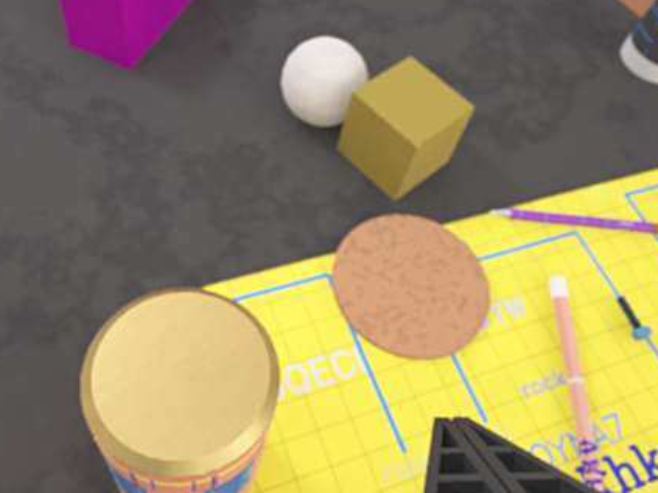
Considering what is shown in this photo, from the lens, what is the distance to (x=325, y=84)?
1.318ft

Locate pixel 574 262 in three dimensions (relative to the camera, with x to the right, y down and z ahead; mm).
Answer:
(155, 10, 419)

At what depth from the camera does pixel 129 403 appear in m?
0.21

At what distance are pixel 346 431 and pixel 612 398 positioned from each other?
15.3 cm

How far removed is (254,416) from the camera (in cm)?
21.1

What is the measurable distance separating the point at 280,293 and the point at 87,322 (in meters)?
0.11

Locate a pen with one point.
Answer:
(584, 221)

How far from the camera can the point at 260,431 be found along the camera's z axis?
8.35 inches

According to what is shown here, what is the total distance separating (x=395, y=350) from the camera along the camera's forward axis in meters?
0.36

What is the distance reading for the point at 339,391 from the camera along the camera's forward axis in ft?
1.14

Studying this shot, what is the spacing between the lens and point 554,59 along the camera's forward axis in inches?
20.59

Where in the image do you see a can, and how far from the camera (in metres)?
[182, 405], 0.209 metres

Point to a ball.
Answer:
(322, 80)

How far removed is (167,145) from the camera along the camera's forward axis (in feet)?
1.37

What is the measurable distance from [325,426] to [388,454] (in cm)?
3.4

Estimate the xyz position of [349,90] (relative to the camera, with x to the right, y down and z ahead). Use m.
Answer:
(0.012, -0.097, 0.408)

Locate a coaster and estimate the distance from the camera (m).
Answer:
(411, 286), 0.385 m

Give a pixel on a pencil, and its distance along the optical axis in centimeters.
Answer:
[576, 386], 36.3 centimeters

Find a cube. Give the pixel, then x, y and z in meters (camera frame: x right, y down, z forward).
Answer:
(402, 126), at (0.043, -0.070, 0.383)
